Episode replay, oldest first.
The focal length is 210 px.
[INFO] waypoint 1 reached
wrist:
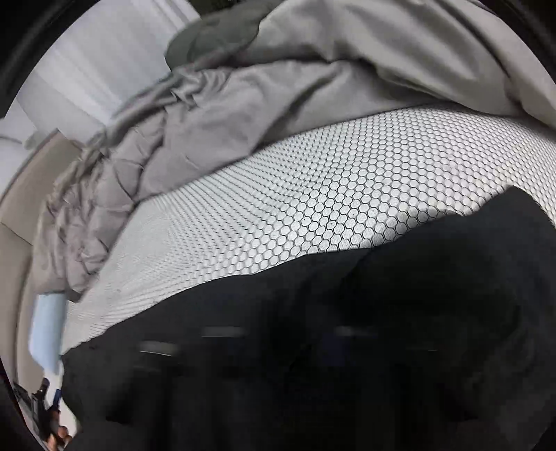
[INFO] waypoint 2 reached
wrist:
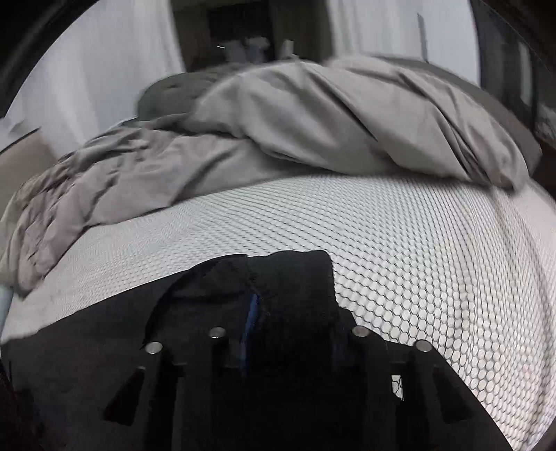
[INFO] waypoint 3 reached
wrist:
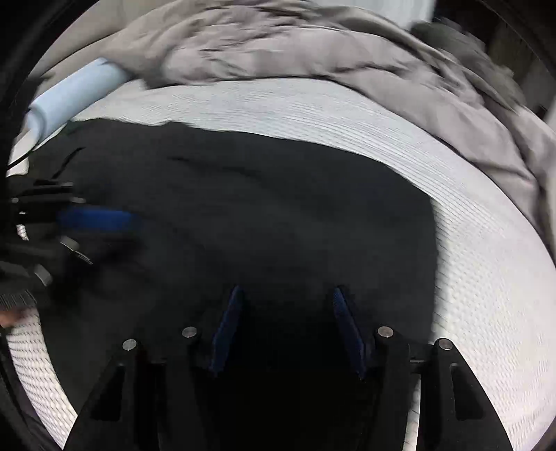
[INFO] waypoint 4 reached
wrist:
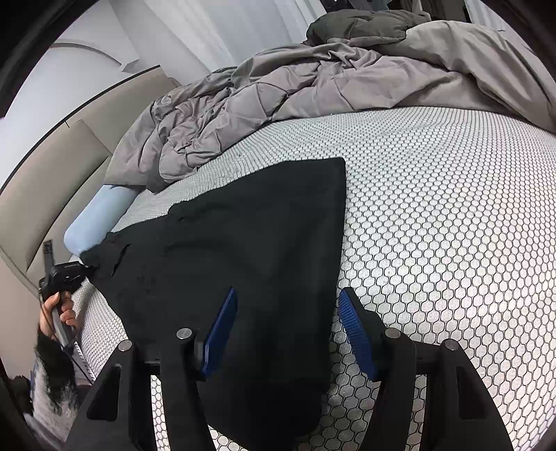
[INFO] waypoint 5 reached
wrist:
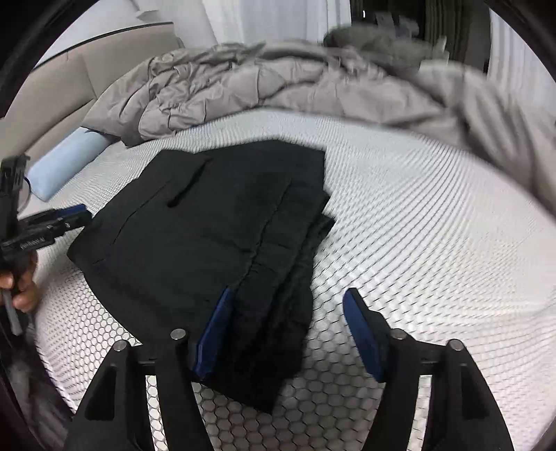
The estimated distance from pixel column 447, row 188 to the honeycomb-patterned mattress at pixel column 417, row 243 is 14.7 centimetres.
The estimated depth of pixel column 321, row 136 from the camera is 37.5 centimetres.
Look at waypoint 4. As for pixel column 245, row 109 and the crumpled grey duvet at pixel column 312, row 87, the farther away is pixel column 245, row 109.
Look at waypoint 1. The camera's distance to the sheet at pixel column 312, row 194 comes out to 20.4 centimetres.
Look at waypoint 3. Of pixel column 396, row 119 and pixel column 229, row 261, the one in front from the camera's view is pixel column 229, row 261.
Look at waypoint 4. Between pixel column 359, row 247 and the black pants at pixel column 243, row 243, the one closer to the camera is pixel column 359, row 247.
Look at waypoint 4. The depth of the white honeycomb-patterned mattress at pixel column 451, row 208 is 17.2 centimetres.
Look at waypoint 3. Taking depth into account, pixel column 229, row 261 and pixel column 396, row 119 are 36.2 centimetres apart.
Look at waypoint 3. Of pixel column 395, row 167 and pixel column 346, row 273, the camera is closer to pixel column 346, row 273.
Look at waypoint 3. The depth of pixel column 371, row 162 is 22.8 centimetres.
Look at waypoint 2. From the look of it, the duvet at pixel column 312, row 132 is 26.1 centimetres from the camera.
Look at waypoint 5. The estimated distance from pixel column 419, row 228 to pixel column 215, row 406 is 28.2 centimetres.
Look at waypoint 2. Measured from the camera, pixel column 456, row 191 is 21.7 centimetres away.
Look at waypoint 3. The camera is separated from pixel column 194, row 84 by 33.5 centimetres.
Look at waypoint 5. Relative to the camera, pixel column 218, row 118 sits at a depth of 51.2 centimetres.
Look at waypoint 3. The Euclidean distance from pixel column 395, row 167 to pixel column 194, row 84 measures 41.9 centimetres.
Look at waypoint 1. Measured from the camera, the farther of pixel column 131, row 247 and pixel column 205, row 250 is pixel column 131, row 247.
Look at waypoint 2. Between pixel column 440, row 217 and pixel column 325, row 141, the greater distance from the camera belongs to pixel column 325, row 141.
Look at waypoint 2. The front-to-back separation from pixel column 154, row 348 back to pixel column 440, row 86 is 10.9 centimetres.
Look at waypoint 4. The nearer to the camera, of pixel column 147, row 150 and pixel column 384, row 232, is pixel column 384, row 232.
